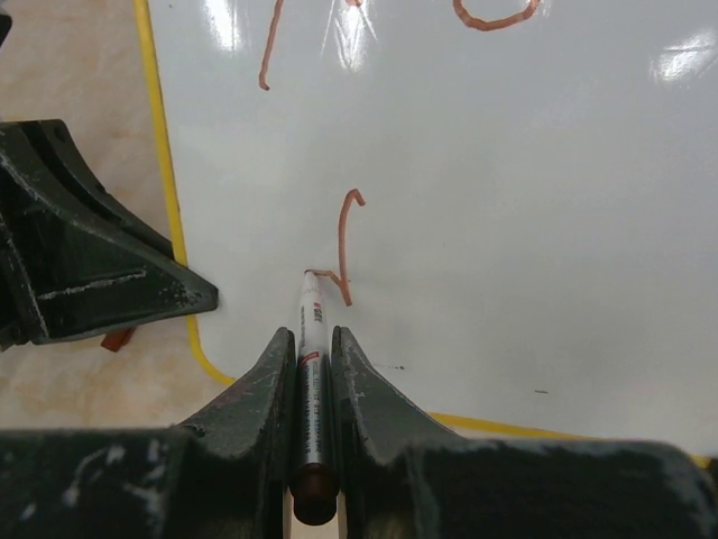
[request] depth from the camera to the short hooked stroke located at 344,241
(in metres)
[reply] 0.21 m.
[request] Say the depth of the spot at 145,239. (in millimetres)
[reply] 233 mm.
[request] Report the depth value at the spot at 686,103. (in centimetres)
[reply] 16 cm.
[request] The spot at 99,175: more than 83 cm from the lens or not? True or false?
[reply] False.
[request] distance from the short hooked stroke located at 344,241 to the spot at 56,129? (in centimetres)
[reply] 16 cm.
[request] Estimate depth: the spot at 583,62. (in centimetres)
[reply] 16 cm.
